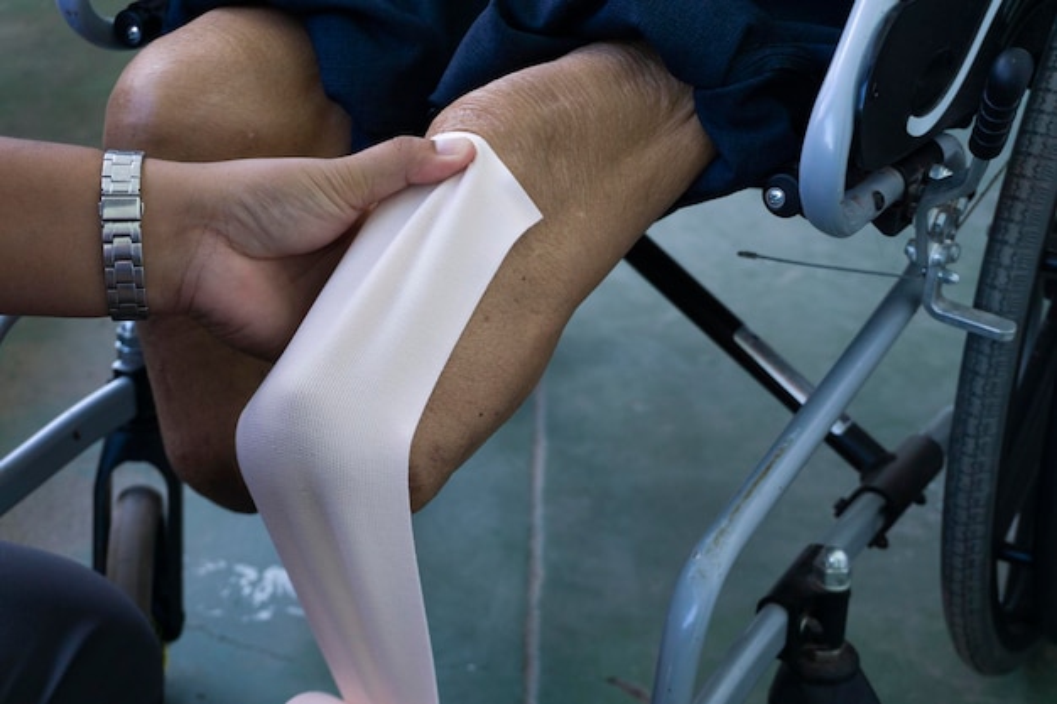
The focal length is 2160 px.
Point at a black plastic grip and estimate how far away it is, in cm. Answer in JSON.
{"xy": [1000, 102], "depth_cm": 135.7}
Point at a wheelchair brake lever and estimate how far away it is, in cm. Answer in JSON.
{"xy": [964, 186], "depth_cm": 144.5}
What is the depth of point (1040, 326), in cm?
178.3
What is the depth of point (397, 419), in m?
1.214
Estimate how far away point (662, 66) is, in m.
1.378
